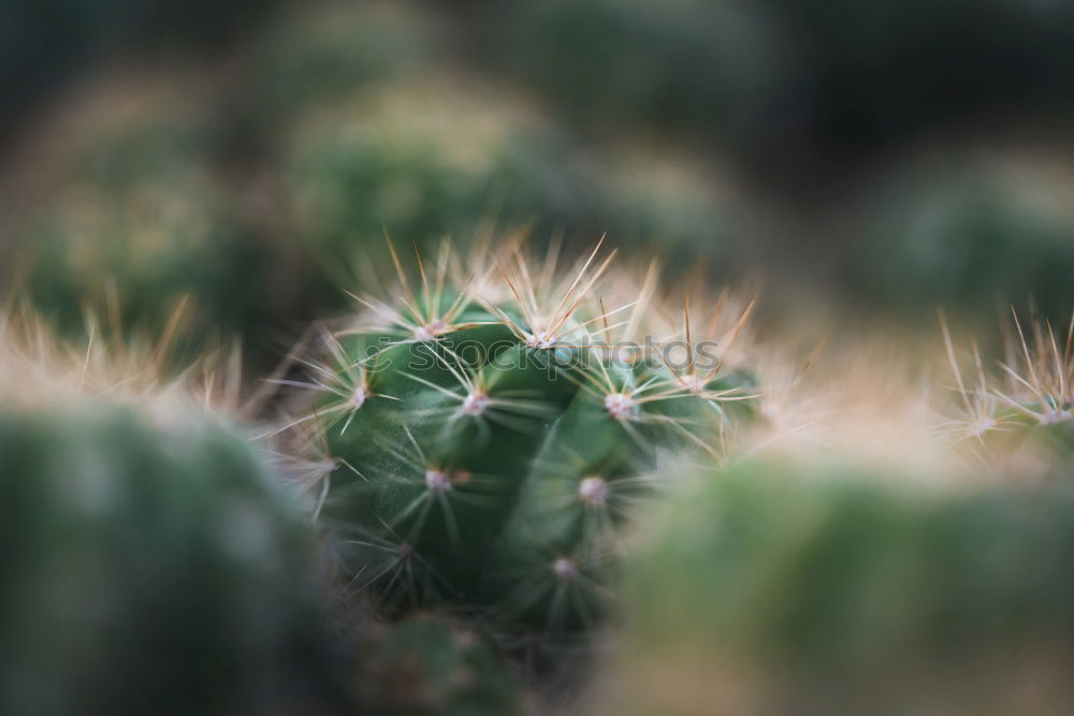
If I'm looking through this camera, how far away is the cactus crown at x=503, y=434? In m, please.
0.215 m.
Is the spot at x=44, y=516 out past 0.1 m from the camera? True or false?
True.
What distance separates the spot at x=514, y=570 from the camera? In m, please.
0.216 m.
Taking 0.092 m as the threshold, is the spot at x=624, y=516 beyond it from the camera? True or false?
True.
